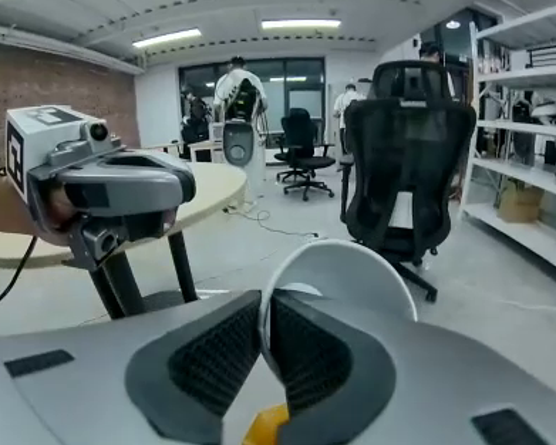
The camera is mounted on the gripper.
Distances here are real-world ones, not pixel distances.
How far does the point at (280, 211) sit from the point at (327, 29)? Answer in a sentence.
The estimated distance from the point at (280, 211) to the point at (327, 29) is 3.77 m.
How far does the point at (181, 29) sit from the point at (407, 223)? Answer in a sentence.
The estimated distance from the point at (181, 29) to the point at (407, 223) is 4.44 m.
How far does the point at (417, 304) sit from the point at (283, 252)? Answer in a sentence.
The estimated distance from the point at (417, 304) to the point at (283, 252) is 0.95 m.
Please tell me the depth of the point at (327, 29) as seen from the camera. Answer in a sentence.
By my estimate, the point at (327, 29) is 3.09 m from the camera.
